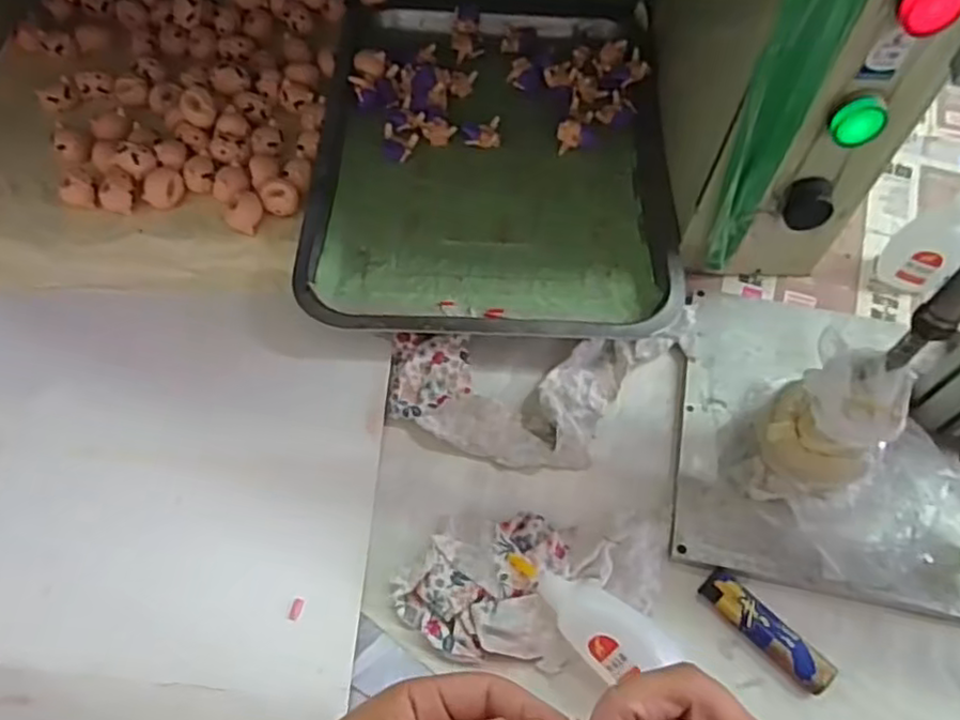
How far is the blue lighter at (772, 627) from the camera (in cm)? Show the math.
Opposite edges: (706, 578), (827, 688)
Actual size ~ 9.2 cm
Size in the image = sqrt((827 - 706)**2 + (688 - 578)**2) = 164 px
Focal length ~ 700 px
Distance = focal length * actual size / size in the image = 700 * 9.2 / 164 = 39.3 cm
